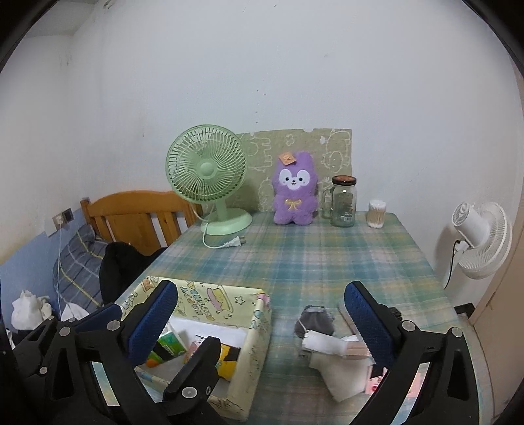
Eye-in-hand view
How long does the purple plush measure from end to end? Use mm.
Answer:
215mm
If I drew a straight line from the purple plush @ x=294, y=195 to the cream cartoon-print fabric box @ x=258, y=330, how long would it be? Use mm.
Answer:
435mm
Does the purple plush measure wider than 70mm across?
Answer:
yep
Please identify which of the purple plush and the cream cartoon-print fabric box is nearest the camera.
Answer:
the cream cartoon-print fabric box
